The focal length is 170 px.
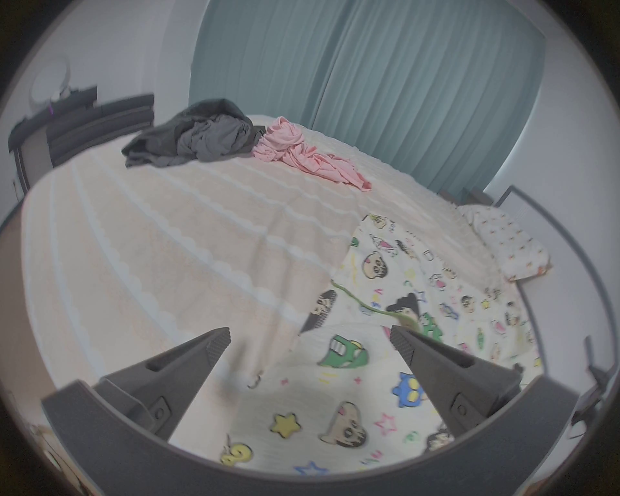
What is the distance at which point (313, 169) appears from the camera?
1.365 ft

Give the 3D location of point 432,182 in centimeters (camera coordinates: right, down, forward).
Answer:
(112.7, -59.7, 124.9)

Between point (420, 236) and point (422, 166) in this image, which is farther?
point (422, 166)

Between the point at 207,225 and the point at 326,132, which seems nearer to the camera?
the point at 207,225

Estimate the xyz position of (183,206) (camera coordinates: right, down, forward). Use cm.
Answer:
(-18.5, -6.1, 20.9)

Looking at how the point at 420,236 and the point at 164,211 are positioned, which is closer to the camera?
the point at 164,211

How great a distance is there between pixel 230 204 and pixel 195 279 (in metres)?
0.140

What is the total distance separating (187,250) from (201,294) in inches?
2.40

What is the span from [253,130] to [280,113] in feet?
4.196

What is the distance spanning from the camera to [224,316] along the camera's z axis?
0.136 meters

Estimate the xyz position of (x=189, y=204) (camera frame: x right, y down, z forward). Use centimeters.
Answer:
(-18.0, -6.6, 21.7)

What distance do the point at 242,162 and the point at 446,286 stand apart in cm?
52.1

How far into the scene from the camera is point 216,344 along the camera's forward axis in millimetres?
76

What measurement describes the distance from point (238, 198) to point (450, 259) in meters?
0.506

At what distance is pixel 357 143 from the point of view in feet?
4.096

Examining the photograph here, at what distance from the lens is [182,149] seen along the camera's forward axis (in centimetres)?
27.5

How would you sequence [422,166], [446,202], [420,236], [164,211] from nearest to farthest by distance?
[164,211] < [420,236] < [446,202] < [422,166]

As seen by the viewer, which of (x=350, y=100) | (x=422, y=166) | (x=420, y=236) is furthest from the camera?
(x=422, y=166)

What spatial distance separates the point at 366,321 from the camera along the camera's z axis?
171mm

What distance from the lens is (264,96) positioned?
3.894ft

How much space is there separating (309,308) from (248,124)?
0.430 metres

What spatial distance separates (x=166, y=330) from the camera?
4.21 inches

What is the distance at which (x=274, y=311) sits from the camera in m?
0.155
